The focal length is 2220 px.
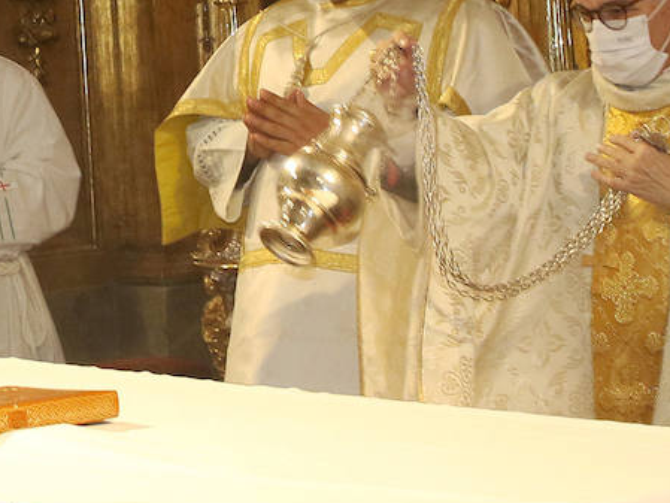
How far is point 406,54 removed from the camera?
5.01 m

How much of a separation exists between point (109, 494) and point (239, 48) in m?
3.23

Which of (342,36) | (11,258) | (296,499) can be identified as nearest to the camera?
(296,499)

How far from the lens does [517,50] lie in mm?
5461

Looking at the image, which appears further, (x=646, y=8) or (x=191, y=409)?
(x=646, y=8)

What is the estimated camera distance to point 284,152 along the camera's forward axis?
5216mm

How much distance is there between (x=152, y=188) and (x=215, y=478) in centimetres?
597

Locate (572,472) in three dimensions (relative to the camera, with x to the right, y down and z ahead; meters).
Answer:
(0.30, 0.28, 2.83)

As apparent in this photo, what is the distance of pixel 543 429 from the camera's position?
3.23 meters

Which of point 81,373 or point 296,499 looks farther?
point 81,373

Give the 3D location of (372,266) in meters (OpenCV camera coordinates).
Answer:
(0.09, 0.04, 5.43)

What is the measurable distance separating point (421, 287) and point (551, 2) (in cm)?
171

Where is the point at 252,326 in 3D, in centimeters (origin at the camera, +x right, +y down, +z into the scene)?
(-21, 19, 573)

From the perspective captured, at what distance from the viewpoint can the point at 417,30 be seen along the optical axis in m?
5.48

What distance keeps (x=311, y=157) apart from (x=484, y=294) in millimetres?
533

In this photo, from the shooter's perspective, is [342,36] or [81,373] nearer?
[81,373]

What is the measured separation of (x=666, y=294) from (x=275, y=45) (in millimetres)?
1464

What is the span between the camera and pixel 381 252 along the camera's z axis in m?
5.43

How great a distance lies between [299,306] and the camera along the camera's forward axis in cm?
564

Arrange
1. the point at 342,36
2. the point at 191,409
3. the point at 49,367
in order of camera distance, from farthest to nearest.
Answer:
the point at 342,36
the point at 49,367
the point at 191,409

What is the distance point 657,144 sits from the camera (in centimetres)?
455

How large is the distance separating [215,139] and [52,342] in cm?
138

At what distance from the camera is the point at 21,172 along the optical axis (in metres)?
6.64
